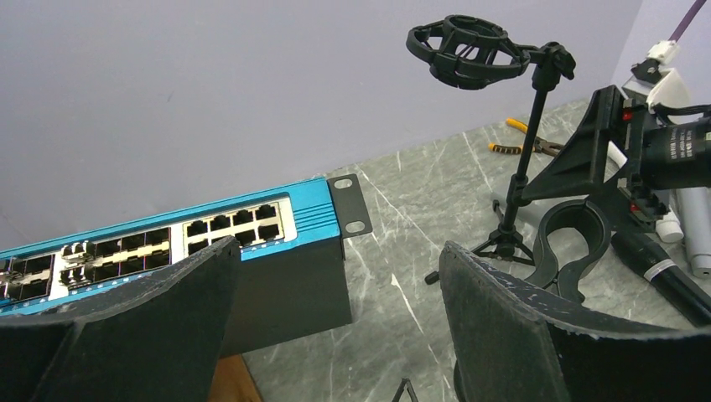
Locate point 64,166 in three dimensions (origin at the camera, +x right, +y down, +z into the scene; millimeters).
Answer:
(-456, -58, 563)

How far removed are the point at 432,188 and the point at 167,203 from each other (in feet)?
1.58

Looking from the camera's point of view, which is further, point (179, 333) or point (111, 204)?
point (111, 204)

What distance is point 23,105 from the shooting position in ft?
1.63

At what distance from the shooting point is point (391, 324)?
1.552 feet

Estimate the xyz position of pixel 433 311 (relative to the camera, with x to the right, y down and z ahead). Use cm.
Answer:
(10.5, 14.4, 48.0)

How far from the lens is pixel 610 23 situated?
0.70 metres

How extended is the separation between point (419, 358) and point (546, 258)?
248 mm

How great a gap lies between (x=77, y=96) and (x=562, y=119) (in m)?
0.87

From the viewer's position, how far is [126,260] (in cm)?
20.8

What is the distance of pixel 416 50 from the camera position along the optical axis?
0.29 m

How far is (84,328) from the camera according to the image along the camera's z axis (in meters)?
0.06

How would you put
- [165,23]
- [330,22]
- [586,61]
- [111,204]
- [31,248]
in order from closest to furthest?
1. [31,248]
2. [165,23]
3. [330,22]
4. [111,204]
5. [586,61]

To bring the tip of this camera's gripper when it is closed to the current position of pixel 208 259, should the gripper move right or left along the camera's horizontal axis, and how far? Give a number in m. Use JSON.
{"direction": "left", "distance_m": 0.040}

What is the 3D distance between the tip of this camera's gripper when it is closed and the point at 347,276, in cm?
39.4

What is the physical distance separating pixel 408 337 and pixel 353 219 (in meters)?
0.29

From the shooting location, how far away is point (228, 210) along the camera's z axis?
0.23 metres

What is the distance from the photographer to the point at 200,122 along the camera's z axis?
1.920 ft

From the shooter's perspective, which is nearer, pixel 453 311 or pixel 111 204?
pixel 453 311

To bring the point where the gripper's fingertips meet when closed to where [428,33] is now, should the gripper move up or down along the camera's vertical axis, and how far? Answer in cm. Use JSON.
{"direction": "up", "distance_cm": 16.4}

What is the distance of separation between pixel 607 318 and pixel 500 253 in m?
0.44

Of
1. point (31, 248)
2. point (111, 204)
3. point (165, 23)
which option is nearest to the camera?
point (31, 248)

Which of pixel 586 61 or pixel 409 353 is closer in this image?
pixel 409 353

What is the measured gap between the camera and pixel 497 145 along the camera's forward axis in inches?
27.29

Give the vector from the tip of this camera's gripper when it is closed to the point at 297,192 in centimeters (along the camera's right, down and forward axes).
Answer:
(-3.0, -2.4, 7.6)

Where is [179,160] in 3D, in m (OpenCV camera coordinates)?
(-0.298, -0.073, 0.615)

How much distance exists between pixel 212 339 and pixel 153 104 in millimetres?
538
